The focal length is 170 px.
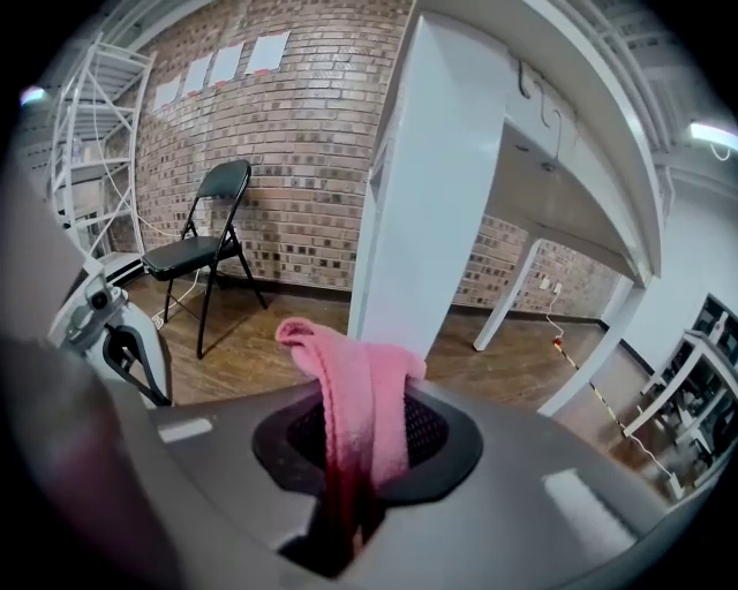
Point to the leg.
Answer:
(422,184)

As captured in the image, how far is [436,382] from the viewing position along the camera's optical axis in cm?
68.9

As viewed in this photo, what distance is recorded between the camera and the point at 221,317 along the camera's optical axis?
2.534 ft

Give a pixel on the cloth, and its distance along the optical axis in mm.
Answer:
(351, 380), 71 mm

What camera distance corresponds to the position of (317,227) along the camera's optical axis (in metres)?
0.91

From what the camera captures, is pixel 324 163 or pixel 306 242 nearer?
pixel 324 163

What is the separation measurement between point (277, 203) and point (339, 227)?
37.7 cm

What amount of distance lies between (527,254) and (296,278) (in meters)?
1.26

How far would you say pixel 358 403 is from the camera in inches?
2.62

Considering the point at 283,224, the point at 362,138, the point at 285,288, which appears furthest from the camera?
the point at 285,288

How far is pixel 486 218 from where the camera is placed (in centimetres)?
90.2

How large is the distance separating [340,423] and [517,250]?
1427 mm

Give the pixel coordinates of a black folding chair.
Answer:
(202,232)

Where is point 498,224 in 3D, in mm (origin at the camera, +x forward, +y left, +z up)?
(917, -785, 411)

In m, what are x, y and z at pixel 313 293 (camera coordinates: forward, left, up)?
(1.086, 0.391, -0.025)

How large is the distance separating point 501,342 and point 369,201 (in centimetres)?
117.9

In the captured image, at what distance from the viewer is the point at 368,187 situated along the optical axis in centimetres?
50.8

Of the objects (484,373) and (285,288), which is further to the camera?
(285,288)

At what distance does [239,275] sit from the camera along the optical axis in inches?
39.77

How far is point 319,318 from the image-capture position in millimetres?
949
